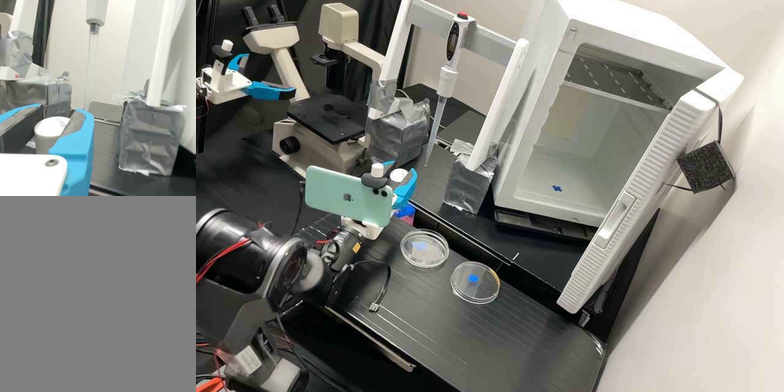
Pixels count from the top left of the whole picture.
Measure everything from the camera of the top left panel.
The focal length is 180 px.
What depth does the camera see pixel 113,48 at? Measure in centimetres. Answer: 106.8
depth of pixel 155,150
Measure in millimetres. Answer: 282
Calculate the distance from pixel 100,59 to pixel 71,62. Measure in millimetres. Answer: 191
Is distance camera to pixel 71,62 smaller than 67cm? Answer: No
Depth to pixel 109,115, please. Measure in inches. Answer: 23.3
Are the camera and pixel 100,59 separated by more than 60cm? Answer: Yes
